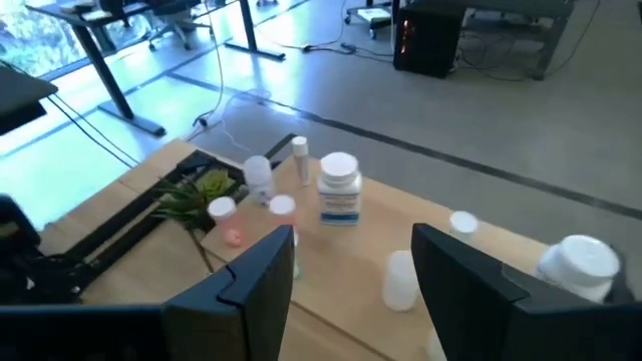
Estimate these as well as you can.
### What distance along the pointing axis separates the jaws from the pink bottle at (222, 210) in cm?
21.3

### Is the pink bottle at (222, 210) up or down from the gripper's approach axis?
down

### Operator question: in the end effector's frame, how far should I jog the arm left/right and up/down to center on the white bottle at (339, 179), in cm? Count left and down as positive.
-0.1, +6.2

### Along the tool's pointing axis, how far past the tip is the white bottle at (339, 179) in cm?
22.4

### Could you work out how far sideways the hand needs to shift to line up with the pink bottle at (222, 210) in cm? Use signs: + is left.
+12.2

